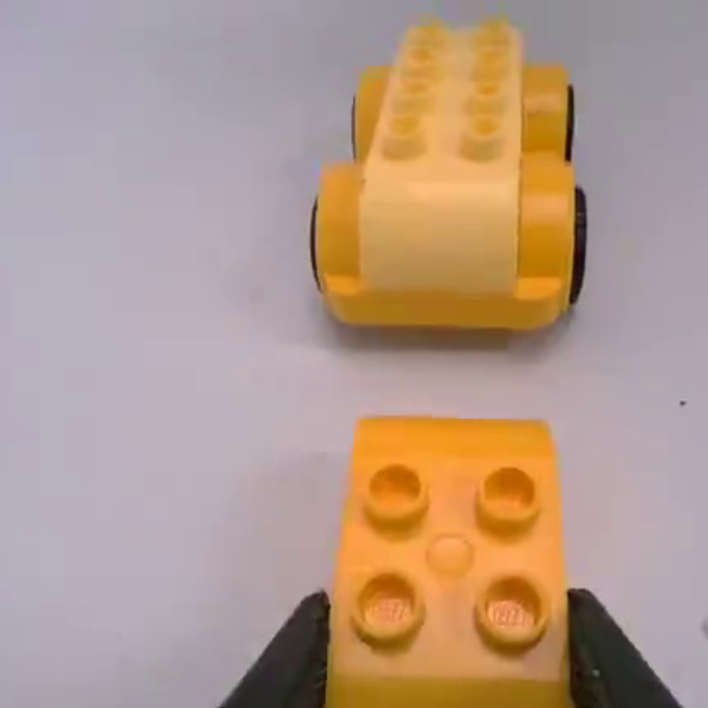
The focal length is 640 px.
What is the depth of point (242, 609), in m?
0.115
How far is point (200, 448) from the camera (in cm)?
13.7
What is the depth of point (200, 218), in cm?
18.6
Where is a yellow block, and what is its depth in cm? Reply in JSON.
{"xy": [448, 679], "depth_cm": 8.2}
